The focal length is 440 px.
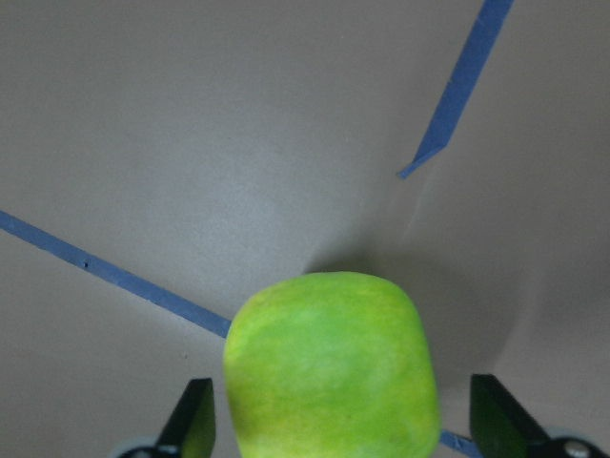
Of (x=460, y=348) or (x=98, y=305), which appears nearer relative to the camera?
(x=460, y=348)

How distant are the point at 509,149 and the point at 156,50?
15.7 cm

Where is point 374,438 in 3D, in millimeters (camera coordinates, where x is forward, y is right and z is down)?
(128, 19, 60)

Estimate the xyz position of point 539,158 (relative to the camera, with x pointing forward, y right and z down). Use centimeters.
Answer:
(16.9, 8.9, -2.7)

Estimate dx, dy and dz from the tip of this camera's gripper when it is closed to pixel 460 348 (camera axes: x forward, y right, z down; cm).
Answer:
(3.0, 5.4, -0.6)

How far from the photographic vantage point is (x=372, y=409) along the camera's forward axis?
12.9 cm

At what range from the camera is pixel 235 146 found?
19.8 centimetres

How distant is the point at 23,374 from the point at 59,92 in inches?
6.39

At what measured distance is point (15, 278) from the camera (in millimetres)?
243

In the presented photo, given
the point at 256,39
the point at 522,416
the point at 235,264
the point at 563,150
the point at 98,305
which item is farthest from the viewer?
the point at 98,305

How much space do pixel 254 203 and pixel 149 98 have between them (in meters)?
0.069

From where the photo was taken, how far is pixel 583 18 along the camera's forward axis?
0.517 ft

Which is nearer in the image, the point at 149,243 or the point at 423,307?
the point at 423,307

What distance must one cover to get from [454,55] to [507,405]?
12.5cm

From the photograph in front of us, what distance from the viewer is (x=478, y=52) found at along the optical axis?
6.61 inches

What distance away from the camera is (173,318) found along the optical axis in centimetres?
22.3

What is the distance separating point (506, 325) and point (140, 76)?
7.66 inches

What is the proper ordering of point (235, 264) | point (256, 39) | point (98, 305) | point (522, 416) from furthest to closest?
1. point (98, 305)
2. point (235, 264)
3. point (256, 39)
4. point (522, 416)

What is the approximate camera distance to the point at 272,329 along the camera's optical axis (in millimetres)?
140

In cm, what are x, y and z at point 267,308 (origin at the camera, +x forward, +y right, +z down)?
(14.7, -1.3, 2.6)

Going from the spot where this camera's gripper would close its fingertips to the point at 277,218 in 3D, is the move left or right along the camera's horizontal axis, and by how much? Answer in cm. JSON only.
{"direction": "left", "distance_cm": 2.5}

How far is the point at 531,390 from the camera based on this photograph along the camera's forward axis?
0.611ft

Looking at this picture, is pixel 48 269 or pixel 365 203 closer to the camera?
pixel 365 203

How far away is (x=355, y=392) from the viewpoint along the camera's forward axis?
0.130 meters

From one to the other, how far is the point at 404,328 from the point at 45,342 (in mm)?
208

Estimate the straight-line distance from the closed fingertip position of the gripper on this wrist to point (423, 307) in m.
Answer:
0.055

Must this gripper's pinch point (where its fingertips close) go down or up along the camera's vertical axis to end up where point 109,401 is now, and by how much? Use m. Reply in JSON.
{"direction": "down", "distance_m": 0.037}
